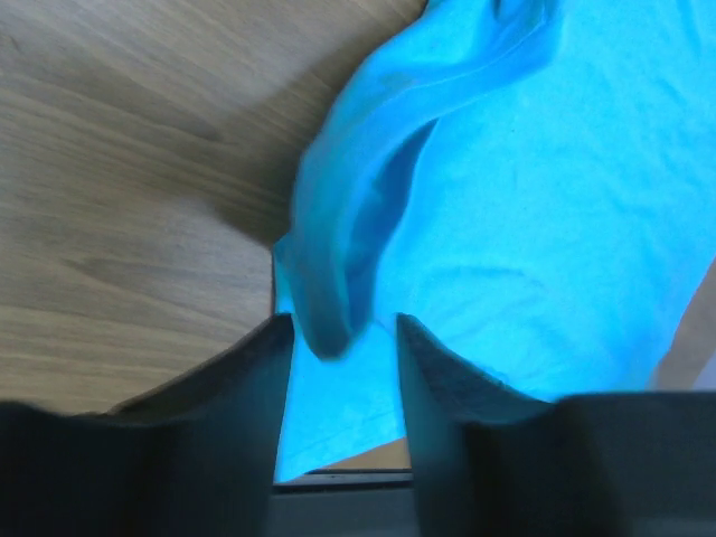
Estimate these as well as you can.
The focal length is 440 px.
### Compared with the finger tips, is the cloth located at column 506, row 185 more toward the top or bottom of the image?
top

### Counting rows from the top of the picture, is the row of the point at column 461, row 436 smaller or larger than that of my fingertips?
larger

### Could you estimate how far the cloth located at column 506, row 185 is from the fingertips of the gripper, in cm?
18.7

